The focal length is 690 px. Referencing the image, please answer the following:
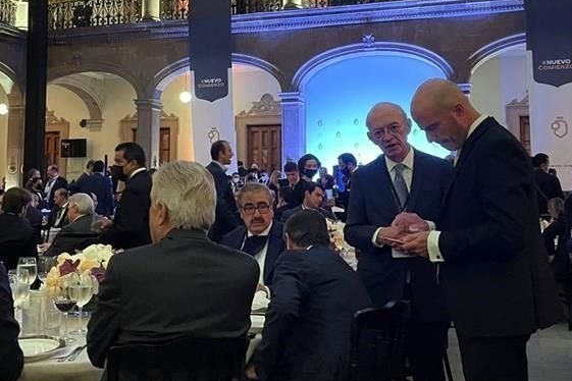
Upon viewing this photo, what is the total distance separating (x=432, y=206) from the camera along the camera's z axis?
3.20m

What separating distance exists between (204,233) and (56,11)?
49.3ft

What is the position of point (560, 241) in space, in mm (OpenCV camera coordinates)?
(2722, 503, 7047)

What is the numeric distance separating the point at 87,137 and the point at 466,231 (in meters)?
16.1

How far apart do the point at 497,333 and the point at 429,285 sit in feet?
2.37

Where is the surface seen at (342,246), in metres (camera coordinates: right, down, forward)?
(0.46, 0.45, 5.78)

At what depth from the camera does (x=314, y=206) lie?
5.82 m

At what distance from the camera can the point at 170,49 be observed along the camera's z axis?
565 inches

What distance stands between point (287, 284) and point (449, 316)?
2.70 feet

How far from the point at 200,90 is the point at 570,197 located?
7.01m

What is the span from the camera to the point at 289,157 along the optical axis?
13108 millimetres

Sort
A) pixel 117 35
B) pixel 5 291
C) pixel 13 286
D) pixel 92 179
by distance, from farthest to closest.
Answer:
pixel 117 35 → pixel 92 179 → pixel 13 286 → pixel 5 291

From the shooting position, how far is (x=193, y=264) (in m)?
2.14

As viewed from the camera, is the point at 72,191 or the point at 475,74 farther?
the point at 475,74

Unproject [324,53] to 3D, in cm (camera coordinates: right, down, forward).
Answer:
(75, -266, 1329)

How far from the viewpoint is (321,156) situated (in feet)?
50.5

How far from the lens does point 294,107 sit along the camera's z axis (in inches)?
533

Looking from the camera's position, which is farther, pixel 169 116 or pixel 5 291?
pixel 169 116

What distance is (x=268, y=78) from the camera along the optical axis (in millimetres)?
16240

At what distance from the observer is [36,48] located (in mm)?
14107

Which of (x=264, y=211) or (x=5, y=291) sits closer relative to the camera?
(x=5, y=291)

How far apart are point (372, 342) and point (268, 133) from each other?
1366 cm

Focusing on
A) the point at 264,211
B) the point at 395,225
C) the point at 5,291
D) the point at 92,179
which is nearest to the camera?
the point at 5,291
